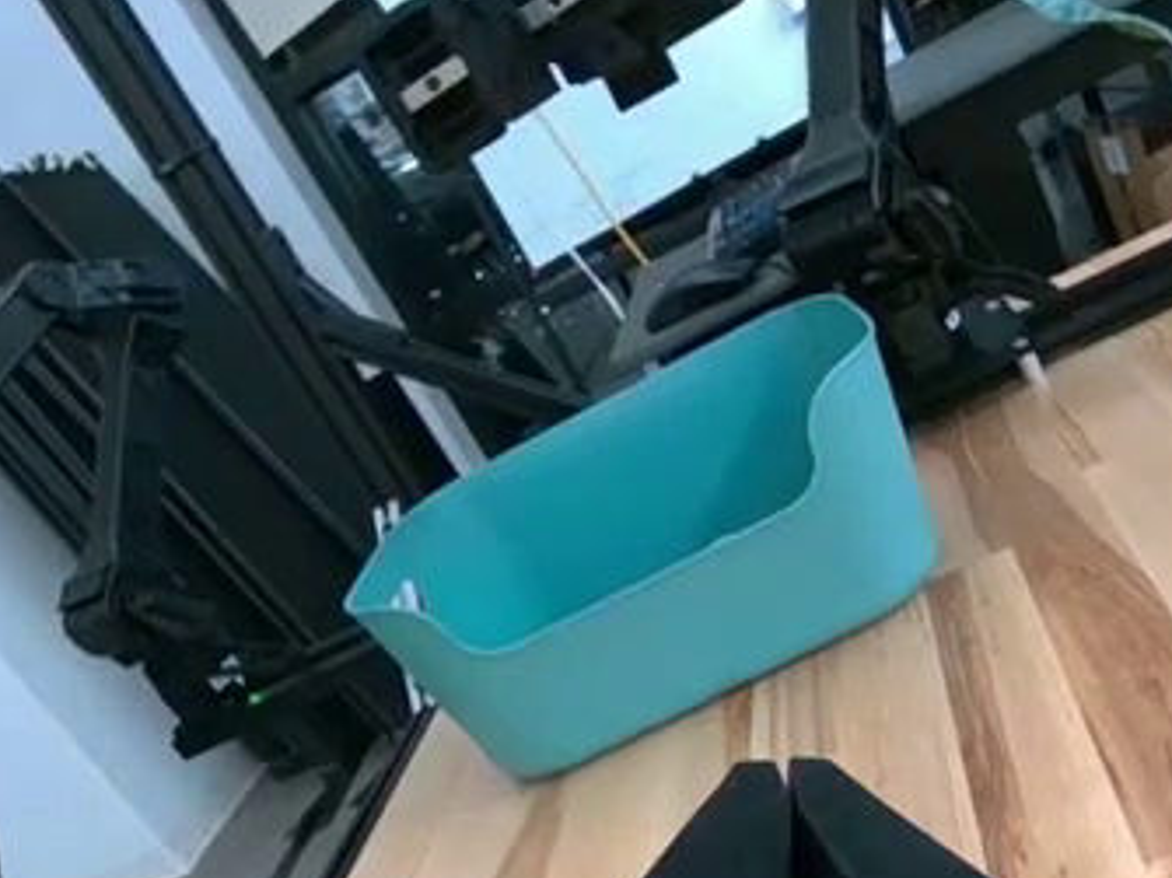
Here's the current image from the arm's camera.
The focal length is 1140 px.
the teal bin depth value: 0.629m
the teal bin - width: 0.238m
